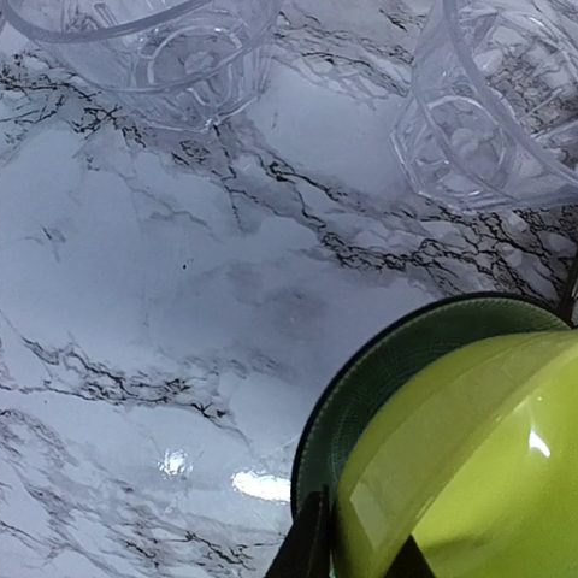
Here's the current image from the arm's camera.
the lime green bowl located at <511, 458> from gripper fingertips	2.6 inches
